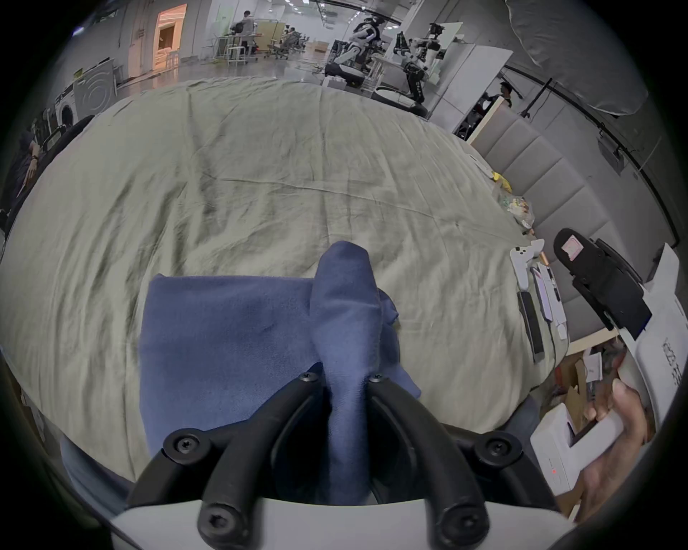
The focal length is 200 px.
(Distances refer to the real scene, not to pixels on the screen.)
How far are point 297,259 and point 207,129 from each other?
349 mm

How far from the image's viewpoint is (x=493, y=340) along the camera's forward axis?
0.26m

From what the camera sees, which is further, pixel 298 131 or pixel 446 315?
pixel 298 131

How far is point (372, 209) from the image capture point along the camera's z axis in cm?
28.8

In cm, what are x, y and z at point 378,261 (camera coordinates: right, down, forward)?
(4.2, -1.7, 24.6)

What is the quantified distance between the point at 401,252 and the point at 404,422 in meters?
0.23

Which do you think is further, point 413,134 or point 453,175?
point 413,134

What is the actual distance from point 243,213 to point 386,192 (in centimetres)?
22.7

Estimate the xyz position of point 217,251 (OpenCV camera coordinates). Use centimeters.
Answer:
(-13.0, -2.6, 18.4)

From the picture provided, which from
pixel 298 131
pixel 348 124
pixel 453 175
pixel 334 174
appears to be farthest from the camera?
pixel 453 175

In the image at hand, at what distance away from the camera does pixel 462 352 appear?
0.748ft

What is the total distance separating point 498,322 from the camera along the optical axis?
28.0cm

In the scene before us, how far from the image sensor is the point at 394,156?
407 millimetres

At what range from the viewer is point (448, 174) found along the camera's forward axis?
0.47 metres

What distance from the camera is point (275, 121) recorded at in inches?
13.25

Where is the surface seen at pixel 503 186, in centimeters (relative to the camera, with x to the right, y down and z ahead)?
(69.3, -38.9, 65.2)

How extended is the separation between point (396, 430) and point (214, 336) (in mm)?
139

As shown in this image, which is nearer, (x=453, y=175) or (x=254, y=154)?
(x=254, y=154)

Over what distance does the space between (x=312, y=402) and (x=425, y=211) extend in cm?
34.9

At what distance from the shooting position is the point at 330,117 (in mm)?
417

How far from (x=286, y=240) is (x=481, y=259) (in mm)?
351

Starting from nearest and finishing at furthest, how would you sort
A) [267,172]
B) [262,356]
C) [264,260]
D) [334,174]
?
[262,356] → [264,260] → [267,172] → [334,174]

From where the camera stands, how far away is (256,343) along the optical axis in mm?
142
